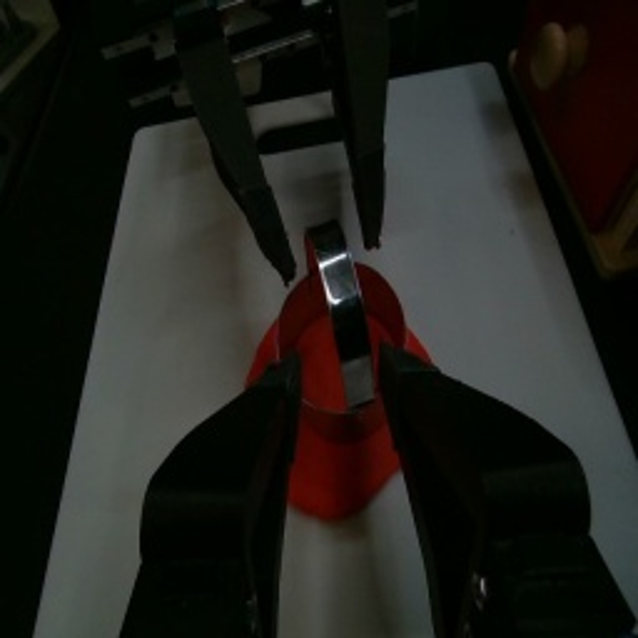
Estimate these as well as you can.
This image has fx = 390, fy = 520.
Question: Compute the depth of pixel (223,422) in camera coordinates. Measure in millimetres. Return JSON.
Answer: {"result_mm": 92}

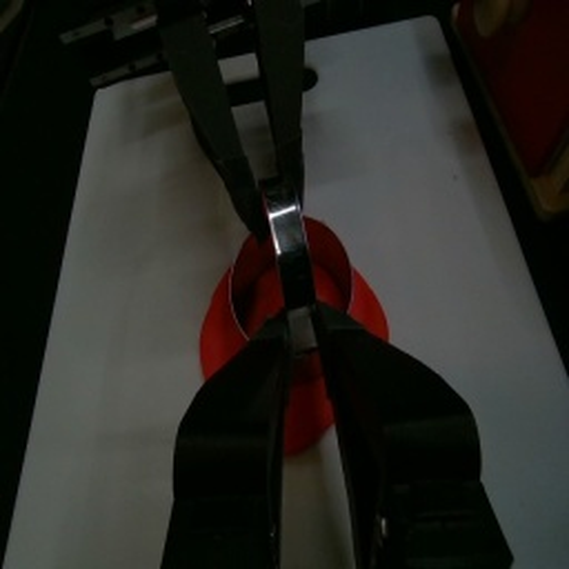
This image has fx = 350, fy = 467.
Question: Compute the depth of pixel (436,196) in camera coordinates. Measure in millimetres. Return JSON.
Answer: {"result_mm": 217}

